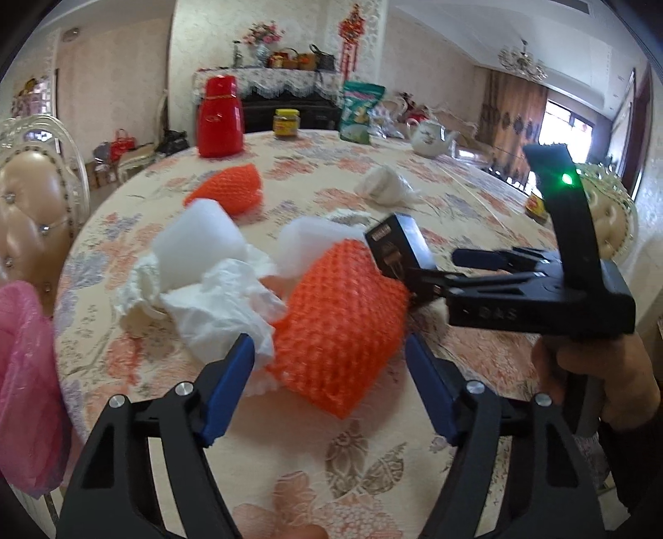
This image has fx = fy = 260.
nearest to cam (point (211, 70)|point (406, 186)): point (406, 186)
point (393, 152) observed depth: 81 cm
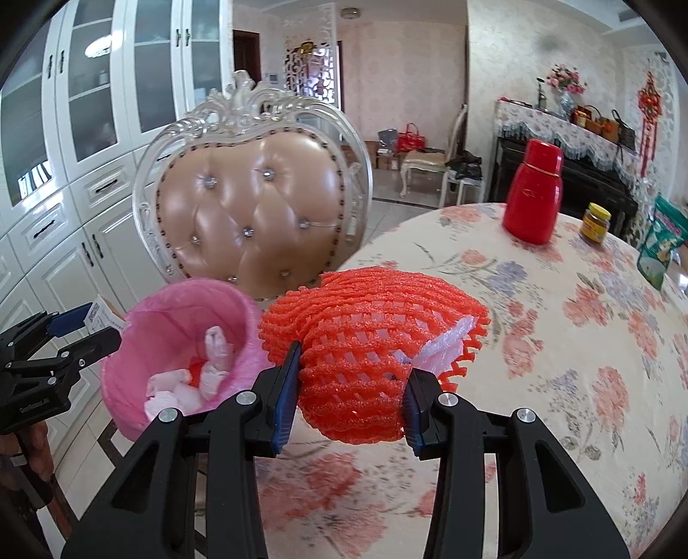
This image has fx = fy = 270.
nearest to cam (point (235, 98)|point (407, 105)): point (235, 98)
point (382, 57) observed depth: 277 cm
